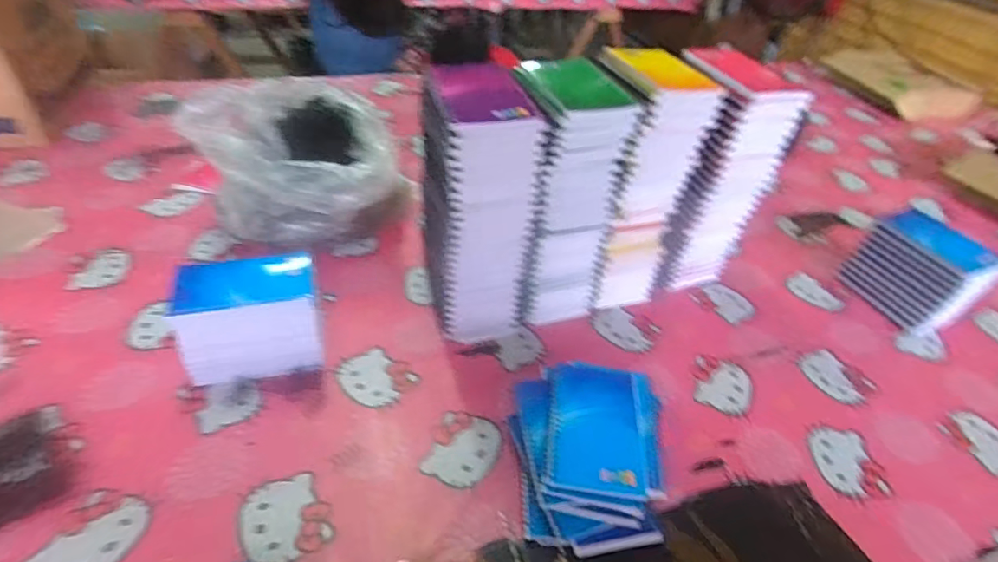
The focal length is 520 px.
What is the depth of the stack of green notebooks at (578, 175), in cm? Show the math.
Opposite edges: (576, 58), (586, 313)
Actual size ≈ 30.8 cm
Size in the image = √((586 - 576)² + (313 - 58)²) = 255 px
Depth = focal length · actual size / size in the image = 520 · 30.8 / 255 = 62.8 cm
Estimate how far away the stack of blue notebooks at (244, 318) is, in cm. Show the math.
Opposite edges: (166, 321), (317, 303)
Actual size ≈ 16.1 cm
Size in the image = √((317 - 166)² + (321 - 303)²) = 152 px
Depth = focal length · actual size / size in the image = 520 · 16.1 / 152 = 55.1 cm
